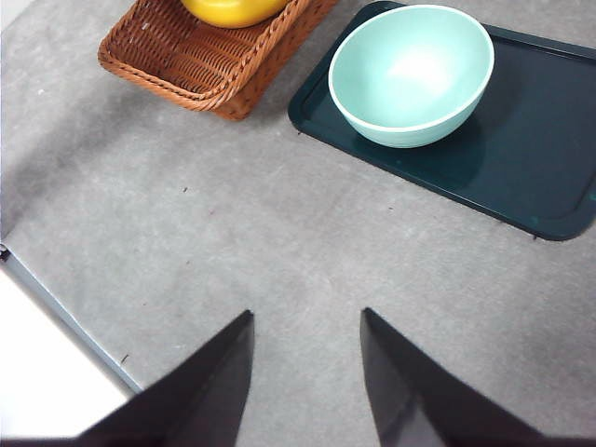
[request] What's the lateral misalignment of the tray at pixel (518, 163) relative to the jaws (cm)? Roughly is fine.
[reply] Right: 16 cm.
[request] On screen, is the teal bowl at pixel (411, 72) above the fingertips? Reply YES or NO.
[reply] YES.
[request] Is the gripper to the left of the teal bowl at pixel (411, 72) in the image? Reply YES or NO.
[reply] YES.
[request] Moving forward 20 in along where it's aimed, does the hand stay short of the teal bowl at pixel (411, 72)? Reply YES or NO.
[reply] NO.
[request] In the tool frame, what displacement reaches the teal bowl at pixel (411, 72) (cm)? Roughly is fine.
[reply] Right: 9 cm, up: 6 cm and forward: 28 cm.
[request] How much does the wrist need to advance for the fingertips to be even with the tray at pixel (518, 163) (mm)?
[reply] 207 mm.
